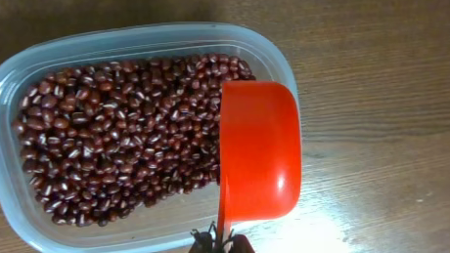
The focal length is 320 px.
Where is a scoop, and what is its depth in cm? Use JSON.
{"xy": [261, 142], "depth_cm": 11.1}
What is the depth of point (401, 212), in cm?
29.9
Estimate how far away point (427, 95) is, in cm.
27.8
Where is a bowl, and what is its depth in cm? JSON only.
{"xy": [155, 231], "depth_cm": 18.3}
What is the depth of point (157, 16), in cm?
22.2
